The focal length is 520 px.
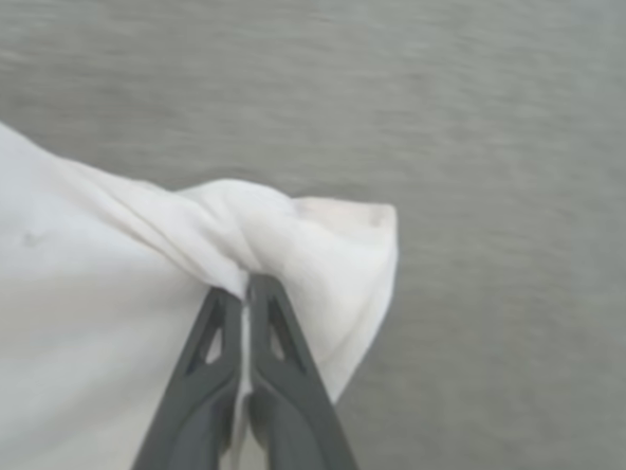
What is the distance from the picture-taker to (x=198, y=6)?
5.08 inches

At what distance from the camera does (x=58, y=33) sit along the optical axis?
0.376ft

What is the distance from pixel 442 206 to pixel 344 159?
2.9 centimetres

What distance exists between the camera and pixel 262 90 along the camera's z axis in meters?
0.13

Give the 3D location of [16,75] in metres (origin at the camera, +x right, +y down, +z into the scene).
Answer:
(-0.068, -0.037, 0.109)

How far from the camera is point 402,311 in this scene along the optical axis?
13.2 centimetres

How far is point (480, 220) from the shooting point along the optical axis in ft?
0.48

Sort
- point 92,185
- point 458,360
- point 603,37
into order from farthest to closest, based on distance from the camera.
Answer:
1. point 603,37
2. point 458,360
3. point 92,185

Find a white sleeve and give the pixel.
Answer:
(2,287)

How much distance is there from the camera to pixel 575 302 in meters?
0.15

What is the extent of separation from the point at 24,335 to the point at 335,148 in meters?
0.08

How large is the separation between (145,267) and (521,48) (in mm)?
132

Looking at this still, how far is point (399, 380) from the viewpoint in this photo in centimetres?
12.9

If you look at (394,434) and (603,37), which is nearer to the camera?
(394,434)

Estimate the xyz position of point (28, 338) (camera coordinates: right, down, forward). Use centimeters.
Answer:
(-5.3, 1.9, 9.1)

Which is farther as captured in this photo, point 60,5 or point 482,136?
point 482,136

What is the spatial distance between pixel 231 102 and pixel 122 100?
0.03m

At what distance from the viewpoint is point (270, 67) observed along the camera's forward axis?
13.3cm
